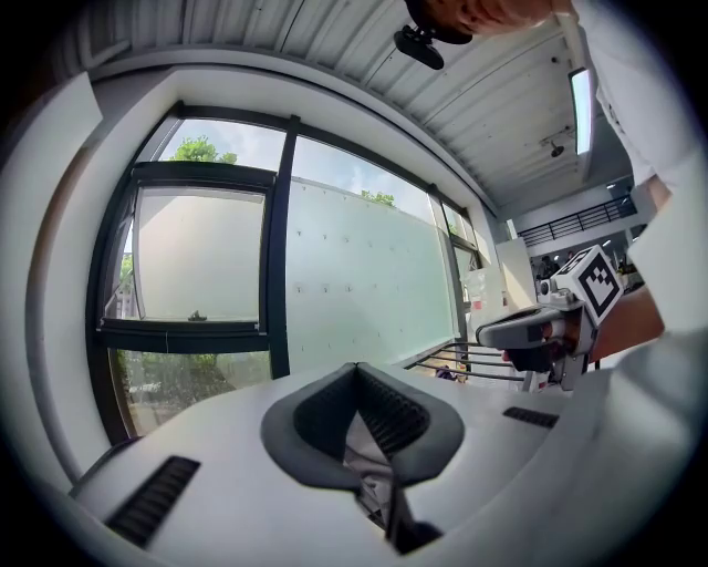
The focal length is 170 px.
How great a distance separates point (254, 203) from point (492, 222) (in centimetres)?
344.3

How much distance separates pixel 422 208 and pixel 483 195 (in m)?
1.510

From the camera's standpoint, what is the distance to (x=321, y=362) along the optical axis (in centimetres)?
83.1

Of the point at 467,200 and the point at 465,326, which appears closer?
the point at 465,326

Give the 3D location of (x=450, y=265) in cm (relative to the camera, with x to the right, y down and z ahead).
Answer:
(103.2, -21.4, 163.9)

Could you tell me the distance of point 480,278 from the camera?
38.75 inches

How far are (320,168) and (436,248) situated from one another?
1.331m

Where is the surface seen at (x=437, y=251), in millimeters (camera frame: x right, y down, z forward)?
(872, -350, 1632)

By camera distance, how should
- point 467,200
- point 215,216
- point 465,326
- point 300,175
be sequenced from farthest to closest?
point 467,200 → point 465,326 → point 300,175 → point 215,216

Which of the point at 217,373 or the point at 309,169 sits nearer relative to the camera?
the point at 217,373

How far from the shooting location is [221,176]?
637mm

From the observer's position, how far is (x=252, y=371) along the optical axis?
67.5cm

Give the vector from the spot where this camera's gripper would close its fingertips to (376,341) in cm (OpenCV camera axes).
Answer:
(13.4, 31.1, 92.7)

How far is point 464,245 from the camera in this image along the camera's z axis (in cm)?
194.7

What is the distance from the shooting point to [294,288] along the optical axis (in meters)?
0.830

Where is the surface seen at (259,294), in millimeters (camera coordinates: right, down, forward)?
(-413, 39, 666)

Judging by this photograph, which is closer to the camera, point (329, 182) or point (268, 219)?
point (268, 219)

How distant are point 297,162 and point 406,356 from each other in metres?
1.592

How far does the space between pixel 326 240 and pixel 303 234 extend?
0.144 meters

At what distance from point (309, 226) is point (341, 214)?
25.9 cm

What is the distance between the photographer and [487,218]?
2.094m

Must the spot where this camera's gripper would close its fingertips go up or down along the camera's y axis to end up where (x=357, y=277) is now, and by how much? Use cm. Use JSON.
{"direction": "up", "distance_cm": 10.2}

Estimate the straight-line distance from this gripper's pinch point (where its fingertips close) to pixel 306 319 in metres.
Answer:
0.778

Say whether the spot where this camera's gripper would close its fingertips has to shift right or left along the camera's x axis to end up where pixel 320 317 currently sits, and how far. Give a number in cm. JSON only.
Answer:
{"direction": "left", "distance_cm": 19.2}

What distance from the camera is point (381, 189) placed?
1.362 m

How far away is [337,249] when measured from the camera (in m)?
1.006

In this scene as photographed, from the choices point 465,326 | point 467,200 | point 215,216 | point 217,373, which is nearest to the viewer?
point 217,373
